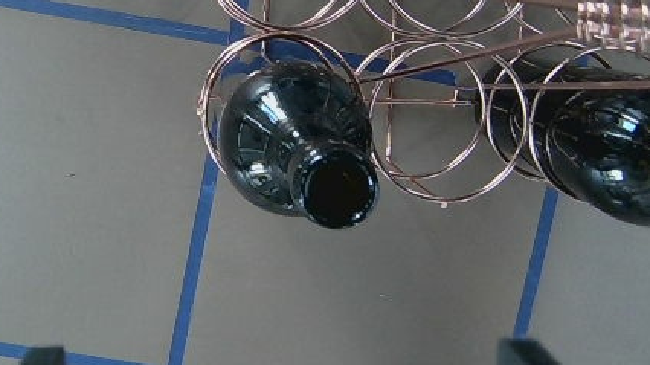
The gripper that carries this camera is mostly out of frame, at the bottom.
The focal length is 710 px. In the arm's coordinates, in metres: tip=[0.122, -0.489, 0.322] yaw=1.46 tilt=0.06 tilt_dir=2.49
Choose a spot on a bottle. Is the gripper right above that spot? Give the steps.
Bottle: at (293, 130)
Spot straight below the gripper: (229, 163)
Error right in the picture ≈ 0.021 m
Error up in the picture ≈ 0.039 m
Picture right, in the arm's axes = (cos(yaw), sin(yaw)) = (cos(1.46), sin(1.46)) = (0.111, 0.994)
Picture up, in the arm's axes = (-sin(yaw), cos(yaw)) = (-0.994, 0.111)
Move = error right * picture right + error up * picture up = 0.021 * (0.111, 0.994) + 0.039 * (-0.994, 0.111) = (-0.036, 0.025) m
Target = tip + move = (0.122, -0.489) + (-0.036, 0.025) = (0.086, -0.464) m
Length of the move = sqrt((-0.036)^2 + 0.025^2) = 0.044 m
Lined up (within 0.02 m)? 0.044 >= 0.02, so no
